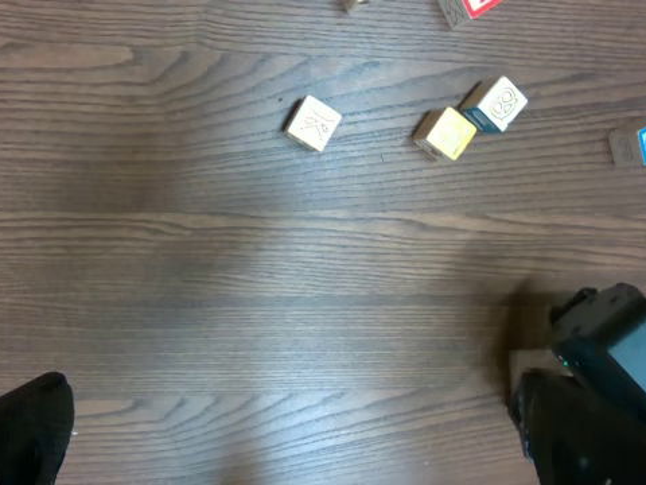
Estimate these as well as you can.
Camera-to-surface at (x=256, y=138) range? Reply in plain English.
From the lens, the surface at (x=256, y=138) is about 33.8cm away.
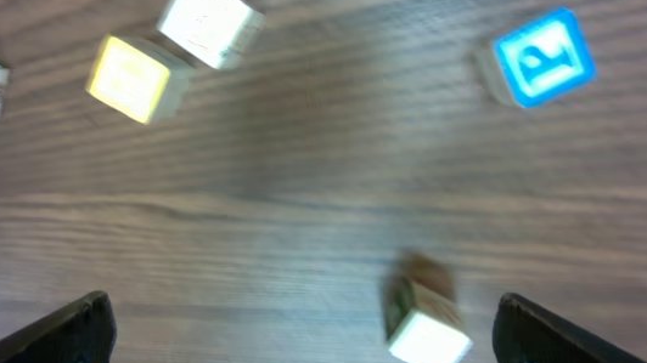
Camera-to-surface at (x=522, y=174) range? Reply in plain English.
From the lens, the surface at (x=522, y=174) is about 20.1cm away.
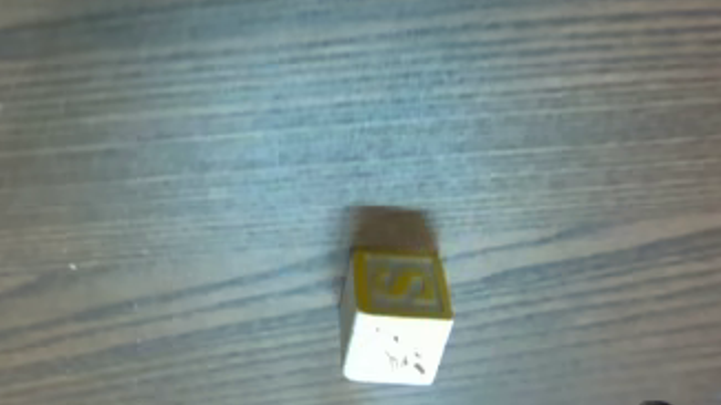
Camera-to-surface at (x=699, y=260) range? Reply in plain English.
From the lens, the surface at (x=699, y=260) is about 25.3cm away.
